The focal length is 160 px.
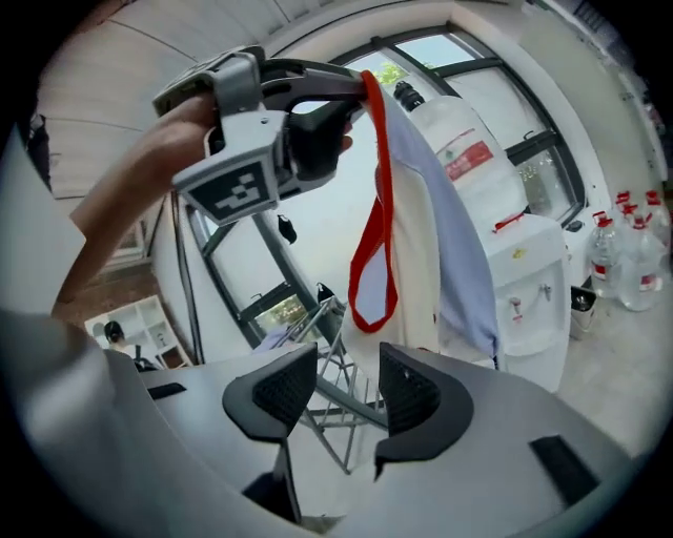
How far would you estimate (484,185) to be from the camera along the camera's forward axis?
1.032 feet

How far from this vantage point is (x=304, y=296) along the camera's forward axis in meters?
1.149

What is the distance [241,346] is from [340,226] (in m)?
1.526

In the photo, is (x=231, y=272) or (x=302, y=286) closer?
(x=302, y=286)

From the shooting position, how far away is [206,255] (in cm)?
139.5

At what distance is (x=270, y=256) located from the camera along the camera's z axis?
1232mm

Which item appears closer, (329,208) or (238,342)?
(329,208)

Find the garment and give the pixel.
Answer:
(422, 211)

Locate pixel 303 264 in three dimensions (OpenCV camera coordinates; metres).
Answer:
(-0.325, -0.027, 1.216)

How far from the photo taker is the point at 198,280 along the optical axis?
126.3cm

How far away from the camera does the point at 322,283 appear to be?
121.1 centimetres

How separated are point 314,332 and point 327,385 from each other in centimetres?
103.5

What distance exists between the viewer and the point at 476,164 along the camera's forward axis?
0.994 feet

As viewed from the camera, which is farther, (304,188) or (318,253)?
(318,253)

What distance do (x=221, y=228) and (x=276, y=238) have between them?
2.223ft

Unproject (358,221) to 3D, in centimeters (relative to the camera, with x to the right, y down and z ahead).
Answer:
(8.9, -31.8, 105.7)

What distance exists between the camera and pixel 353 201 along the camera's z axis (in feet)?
3.392

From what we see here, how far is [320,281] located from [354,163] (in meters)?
0.894
